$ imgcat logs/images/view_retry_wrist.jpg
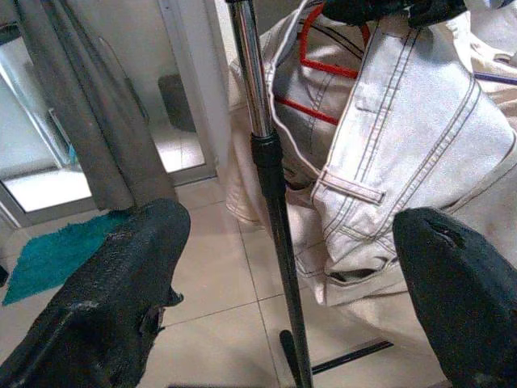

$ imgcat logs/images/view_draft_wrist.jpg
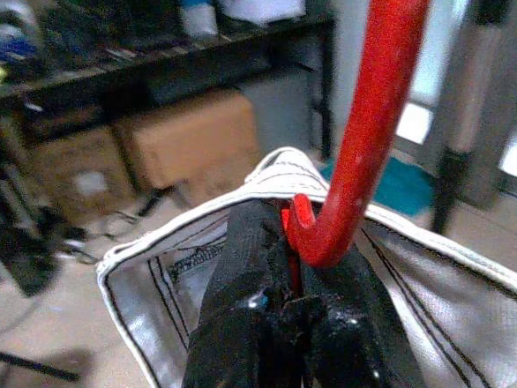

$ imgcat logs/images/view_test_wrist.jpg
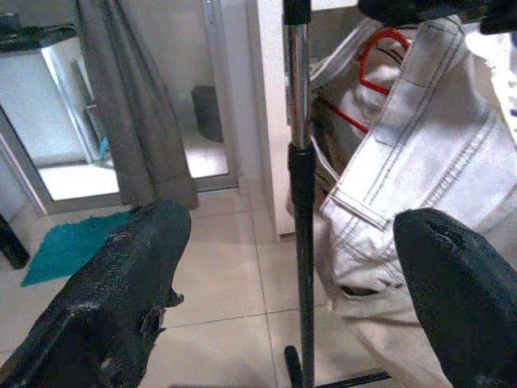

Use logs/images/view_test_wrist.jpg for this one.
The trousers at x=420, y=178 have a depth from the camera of 272mm.
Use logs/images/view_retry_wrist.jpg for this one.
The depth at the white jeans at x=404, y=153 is 278mm.
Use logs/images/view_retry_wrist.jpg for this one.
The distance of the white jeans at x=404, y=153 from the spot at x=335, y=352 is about 779mm.
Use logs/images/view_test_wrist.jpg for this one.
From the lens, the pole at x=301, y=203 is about 391mm away.
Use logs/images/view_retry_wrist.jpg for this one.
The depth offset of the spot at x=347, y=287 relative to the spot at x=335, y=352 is -507mm.
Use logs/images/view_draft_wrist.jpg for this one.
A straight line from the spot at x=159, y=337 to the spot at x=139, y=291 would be 21mm long.
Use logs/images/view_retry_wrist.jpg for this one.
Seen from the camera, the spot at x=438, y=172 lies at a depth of 279mm.
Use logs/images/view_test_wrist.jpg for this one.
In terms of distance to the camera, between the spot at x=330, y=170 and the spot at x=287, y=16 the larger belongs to the spot at x=330, y=170.
